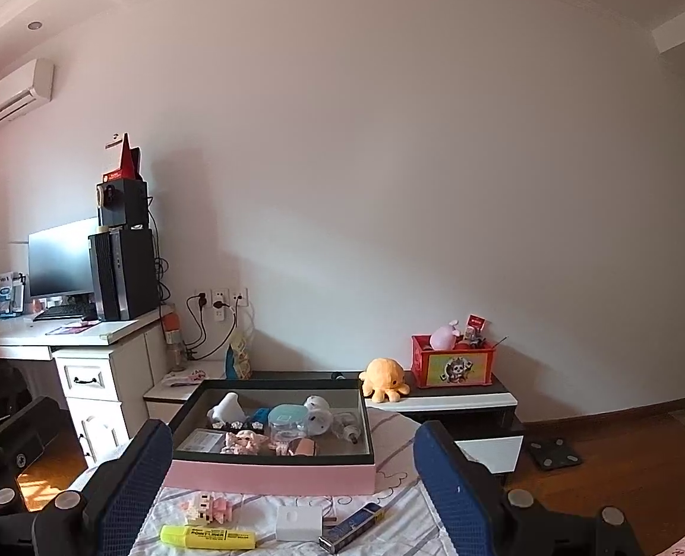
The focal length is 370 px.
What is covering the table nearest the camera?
The table is covered with a light-coloured patterned cloth.
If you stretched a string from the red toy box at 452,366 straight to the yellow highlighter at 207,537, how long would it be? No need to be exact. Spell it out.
One thousand two hundred thirty-one millimetres.
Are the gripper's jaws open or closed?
The gripper is open, with its two jaws spread wide apart.
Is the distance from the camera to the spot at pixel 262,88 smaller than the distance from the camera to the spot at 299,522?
No.
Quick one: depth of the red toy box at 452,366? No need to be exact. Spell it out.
One thousand three hundred sixty-four millimetres.
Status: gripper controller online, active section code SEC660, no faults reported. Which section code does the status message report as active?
SEC660
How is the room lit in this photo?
Soft daylight, brighter on the left
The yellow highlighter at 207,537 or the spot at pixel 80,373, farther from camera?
The spot at pixel 80,373.
